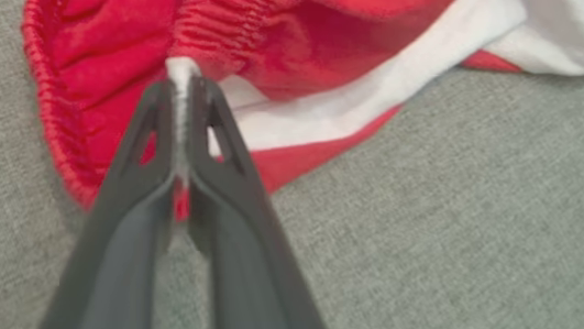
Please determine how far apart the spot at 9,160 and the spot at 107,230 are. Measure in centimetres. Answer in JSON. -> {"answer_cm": 6.1}
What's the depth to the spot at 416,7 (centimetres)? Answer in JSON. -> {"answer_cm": 11.0}
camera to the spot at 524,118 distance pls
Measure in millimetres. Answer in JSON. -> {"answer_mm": 193}
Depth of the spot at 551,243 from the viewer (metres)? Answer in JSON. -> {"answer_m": 0.186}
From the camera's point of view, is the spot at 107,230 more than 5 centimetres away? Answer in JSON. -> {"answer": true}
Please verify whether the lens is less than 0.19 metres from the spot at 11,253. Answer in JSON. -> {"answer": true}
